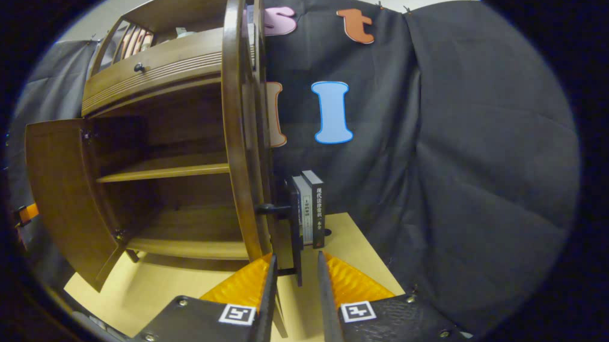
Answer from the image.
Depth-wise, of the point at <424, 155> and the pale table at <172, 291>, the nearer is the pale table at <172, 291>.
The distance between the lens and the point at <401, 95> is 749 millimeters.
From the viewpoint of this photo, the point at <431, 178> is 753 millimeters away.
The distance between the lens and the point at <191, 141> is 612 millimeters.
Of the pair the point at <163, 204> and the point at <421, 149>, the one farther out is the point at <421, 149>.
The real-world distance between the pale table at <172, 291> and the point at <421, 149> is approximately 1181 millimeters.
